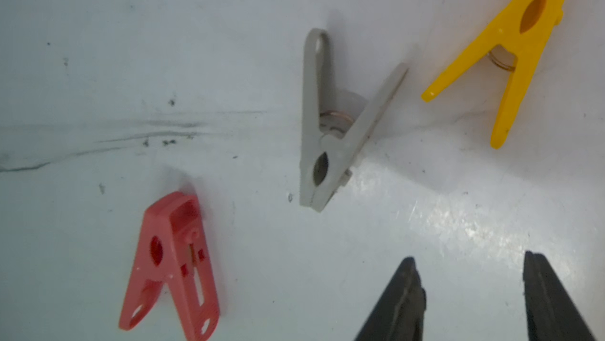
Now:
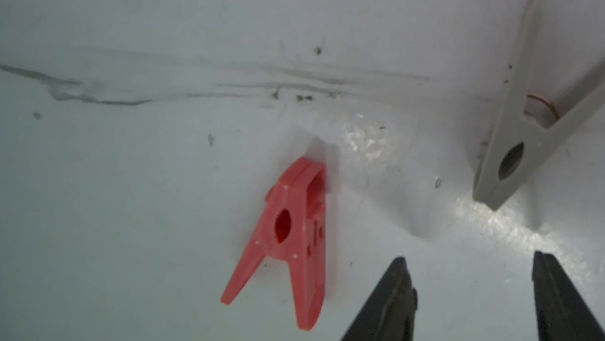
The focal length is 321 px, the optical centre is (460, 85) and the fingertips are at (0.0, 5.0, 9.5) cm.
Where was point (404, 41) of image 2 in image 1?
[235, 84]
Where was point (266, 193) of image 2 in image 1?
[141, 226]
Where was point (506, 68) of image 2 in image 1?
[303, 96]
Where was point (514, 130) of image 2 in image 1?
[315, 143]
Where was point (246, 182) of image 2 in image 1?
[133, 220]
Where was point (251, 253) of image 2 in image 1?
[135, 280]
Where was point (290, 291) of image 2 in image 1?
[174, 308]
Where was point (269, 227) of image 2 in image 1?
[146, 254]
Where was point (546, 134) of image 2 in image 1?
[341, 143]
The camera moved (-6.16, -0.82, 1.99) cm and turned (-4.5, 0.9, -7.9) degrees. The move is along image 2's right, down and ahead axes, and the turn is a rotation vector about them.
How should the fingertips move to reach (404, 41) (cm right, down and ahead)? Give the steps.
Same point in image 1: (235, 84)
Lens distortion: small
Without the rotation = (235, 84) rotated by (4.5, -0.9, 7.9) degrees = (230, 27)
Shift in x = 230 - 404 = -174 px
Pixels from centre = 230 - 460 = -230 px
Depth = (focal length · move right - pixels from centre · move ahead) / shift = (321 · (-6.16) - (-230) · 1.99) / (-174) = (-1977.36 - (-457.7)) / (-174) = -1519.66 / (-174) = 8.7 cm
Right of the camera = (x - centre x) · depth / focal length = (404 - 460) · 8.7 / 321 = -1.5 cm
Down from the camera = (y - centre y) · depth / focal length = (41 - 85) · 8.7 / 321 = -1.2 cm
From the fingertips = (right, down, depth) - fingertips = (-1.5, -1.2, 8.7) - (0.0, 5.0, 9.5) = (-1.5, -6.2, -0.8) cm
Between the fingers? no
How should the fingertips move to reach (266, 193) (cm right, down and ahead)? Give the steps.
Same point in image 1: (141, 226)
Lens distortion: small
Without the rotation = (141, 226) rotated by (4.5, -0.9, 7.9) degrees = (125, 154)
Shift in x = 125 - 266 = -141 px
Pixels from centre = 125 - 460 = -335 px
Depth = (focal length · move right - pixels from centre · move ahead) / shift = (321 · (-6.16) - (-335) · 1.99) / (-141) = (-1977.36 - (-666.65)) / (-141) = -1310.71 / (-141) = 9.3 cm
Right of the camera ≈ -5.6 cm
Down from the camera ≈ 2.9 cm
From the fingertips = (right, down, depth) - fingertips = (-5.6, 2.9, 9.3) - (0.0, 5.0, 9.5) = (-5.6, -2.1, -0.2) cm
Between the fingers? no
